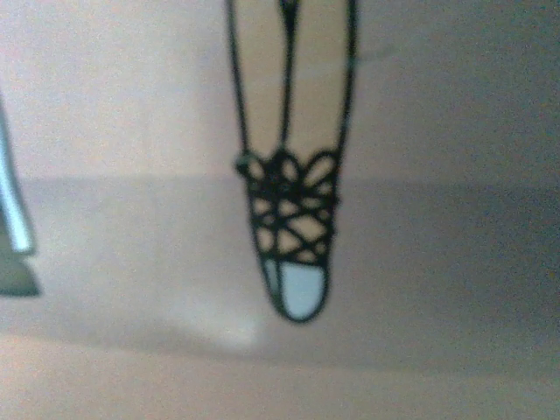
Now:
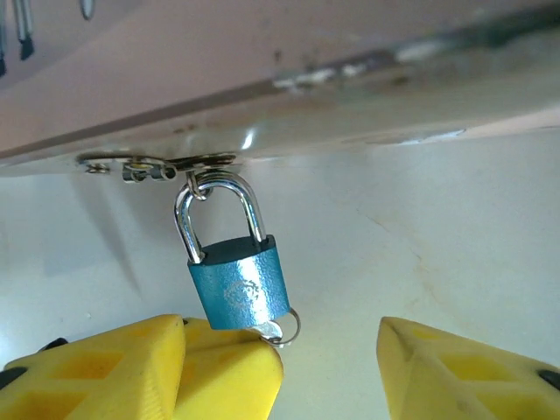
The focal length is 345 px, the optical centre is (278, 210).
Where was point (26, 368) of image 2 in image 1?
on the gripper
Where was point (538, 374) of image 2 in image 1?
on the gripper
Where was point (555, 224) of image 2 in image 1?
out of view
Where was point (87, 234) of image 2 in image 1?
out of view
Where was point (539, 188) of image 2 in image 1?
out of view
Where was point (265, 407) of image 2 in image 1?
out of view
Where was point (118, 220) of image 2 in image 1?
out of view
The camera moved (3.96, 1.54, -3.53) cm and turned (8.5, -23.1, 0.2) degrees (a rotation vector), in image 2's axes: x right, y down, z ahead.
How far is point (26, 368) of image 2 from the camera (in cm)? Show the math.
In image 1: it moves with the camera, so can't triangulate
Depth ≈ 6.4 cm
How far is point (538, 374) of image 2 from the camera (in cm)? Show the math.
In image 1: it moves with the camera, so can't triangulate
Depth ≈ 6.3 cm
